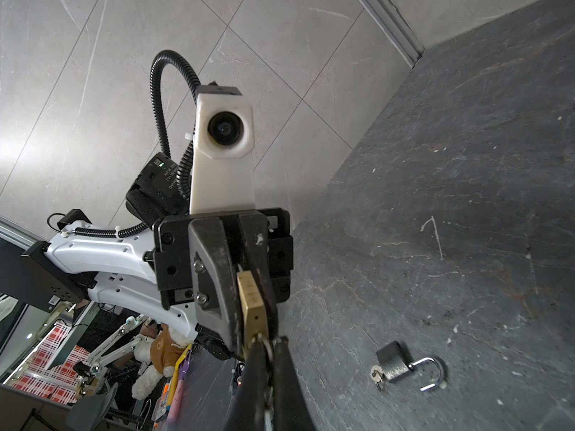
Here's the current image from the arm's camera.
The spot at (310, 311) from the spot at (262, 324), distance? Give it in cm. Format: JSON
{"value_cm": 37.6}
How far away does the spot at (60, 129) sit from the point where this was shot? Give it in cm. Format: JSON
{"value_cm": 56.3}
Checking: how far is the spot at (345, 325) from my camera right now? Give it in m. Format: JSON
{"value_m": 0.372}
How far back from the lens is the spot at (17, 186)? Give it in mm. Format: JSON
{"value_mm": 572}
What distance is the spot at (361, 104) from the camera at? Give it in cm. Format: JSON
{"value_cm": 72.9}
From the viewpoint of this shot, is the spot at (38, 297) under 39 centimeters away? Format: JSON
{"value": false}
